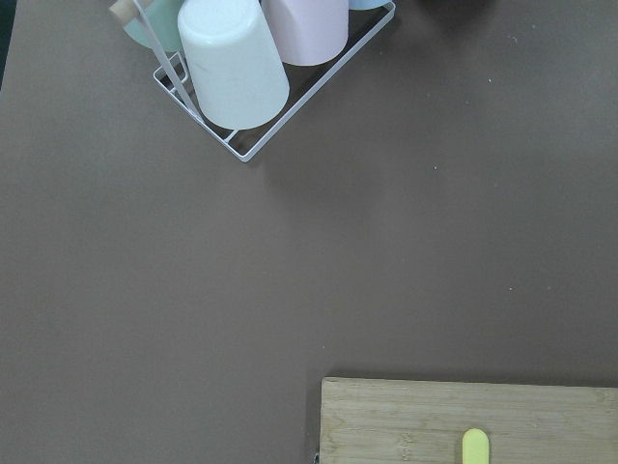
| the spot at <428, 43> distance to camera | 18 inches |
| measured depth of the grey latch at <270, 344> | can't see any grey latch |
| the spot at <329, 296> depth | 17 inches |
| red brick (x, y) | can't see any red brick |
